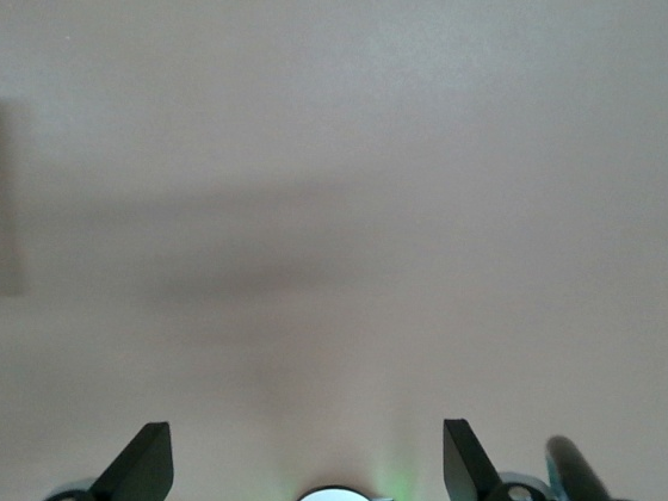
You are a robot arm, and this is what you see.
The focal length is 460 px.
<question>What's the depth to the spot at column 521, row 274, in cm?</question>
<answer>59.8</answer>
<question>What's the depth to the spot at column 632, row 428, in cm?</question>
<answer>65.4</answer>
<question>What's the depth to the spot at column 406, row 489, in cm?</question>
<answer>69.8</answer>
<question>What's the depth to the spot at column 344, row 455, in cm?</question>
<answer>68.4</answer>
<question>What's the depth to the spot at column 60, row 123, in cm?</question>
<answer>56.6</answer>
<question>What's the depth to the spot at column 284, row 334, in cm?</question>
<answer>63.3</answer>
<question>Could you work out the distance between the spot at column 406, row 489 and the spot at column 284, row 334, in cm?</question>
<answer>31.6</answer>
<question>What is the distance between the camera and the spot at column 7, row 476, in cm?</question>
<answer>71.7</answer>
